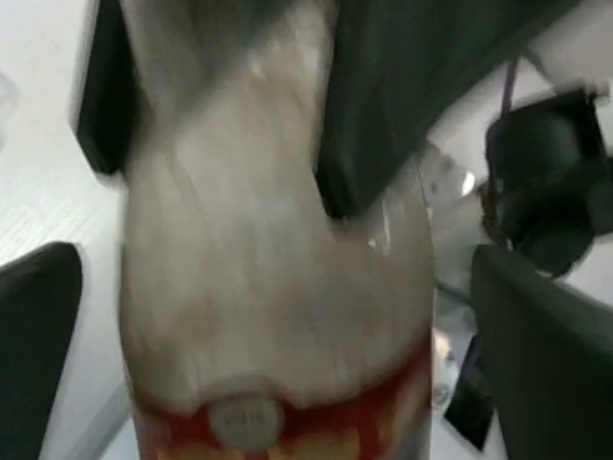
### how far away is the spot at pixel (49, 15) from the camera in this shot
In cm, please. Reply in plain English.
From where the picture was taken, the spot at pixel (49, 15) is about 43.5 cm away.

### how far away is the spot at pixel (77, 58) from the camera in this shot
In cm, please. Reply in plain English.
From where the picture was taken, the spot at pixel (77, 58) is about 43.1 cm away.

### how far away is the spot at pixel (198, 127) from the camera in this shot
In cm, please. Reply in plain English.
From where the picture was taken, the spot at pixel (198, 127) is about 10.5 cm away.

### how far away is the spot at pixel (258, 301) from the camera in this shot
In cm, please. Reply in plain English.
From where the picture was taken, the spot at pixel (258, 301) is about 10.6 cm away.

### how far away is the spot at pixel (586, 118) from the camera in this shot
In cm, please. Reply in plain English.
From where the picture was taken, the spot at pixel (586, 118) is about 38.0 cm away.

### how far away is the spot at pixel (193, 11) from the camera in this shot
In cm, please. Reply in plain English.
From where the picture was taken, the spot at pixel (193, 11) is about 10.2 cm away.

